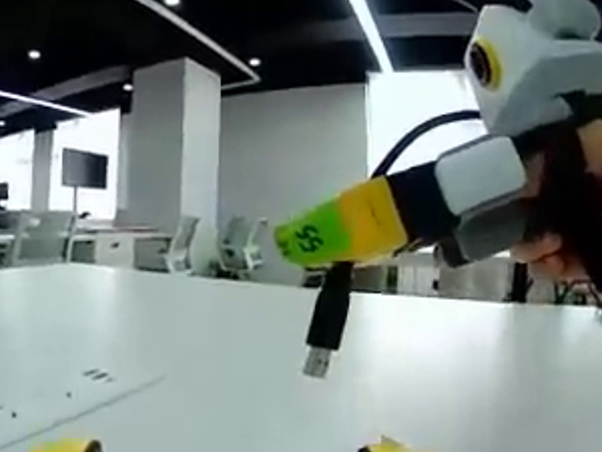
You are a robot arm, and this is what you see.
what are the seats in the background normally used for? sitting on
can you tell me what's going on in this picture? a robot gripper with green and yellow tape on its finger holds a black cable with a usb plug above a white table in an office.
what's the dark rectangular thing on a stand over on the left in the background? a screen or monitor
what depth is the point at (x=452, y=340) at 15.8 inches
